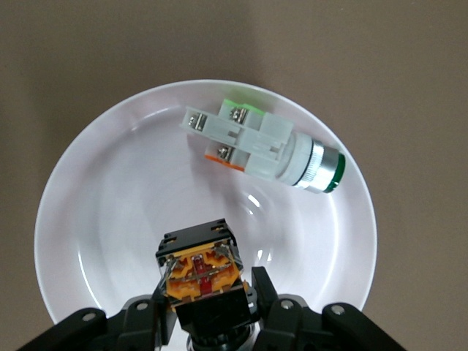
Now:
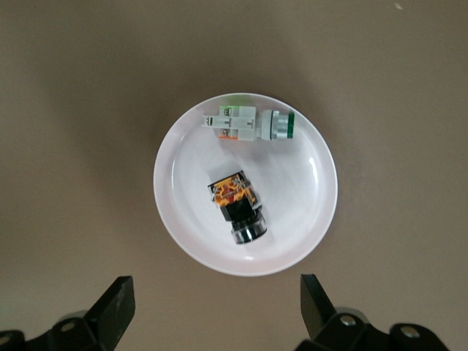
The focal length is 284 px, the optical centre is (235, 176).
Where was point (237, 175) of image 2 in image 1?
[214, 230]
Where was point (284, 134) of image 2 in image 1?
[322, 185]
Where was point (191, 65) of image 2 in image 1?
[183, 11]
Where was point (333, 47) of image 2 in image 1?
[410, 73]
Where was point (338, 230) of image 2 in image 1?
hidden
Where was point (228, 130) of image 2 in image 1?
[230, 150]
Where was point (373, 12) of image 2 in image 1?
out of view
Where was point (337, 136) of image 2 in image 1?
[376, 204]
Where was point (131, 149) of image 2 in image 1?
[9, 121]
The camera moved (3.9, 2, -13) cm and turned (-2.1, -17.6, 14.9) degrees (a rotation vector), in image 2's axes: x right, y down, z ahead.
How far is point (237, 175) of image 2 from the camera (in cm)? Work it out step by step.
Same point in image 1: (214, 230)
Lens distortion: small
Corrected for the turn = (214, 230) rotated by (2.1, 17.6, -14.9) degrees = (315, 213)
Parallax in x = 315 - 237 = 78 px
Pixels from centre = 315 - 235 = 80 px
Depth = (focal length * move right - pixels from centre * move ahead) / parallax = (284 * 3.9 - 80 * (-13)) / 78 = (1107.6 - (-1040)) / 78 = 2147.6 / 78 = 27.5 cm
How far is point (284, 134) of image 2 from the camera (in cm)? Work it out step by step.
Same point in image 1: (322, 185)
Lens distortion: small
Corrected for the turn = (322, 185) rotated by (2.1, 17.6, -14.9) degrees = (428, 136)
Parallax in x = 428 - 284 = 144 px
Pixels from centre = 428 - 235 = 193 px
Depth = (focal length * move right - pixels from centre * move ahead) / parallax = (284 * 3.9 - 193 * (-13)) / 144 = (1107.6 - (-2509)) / 144 = 3616.6 / 144 = 25.1 cm
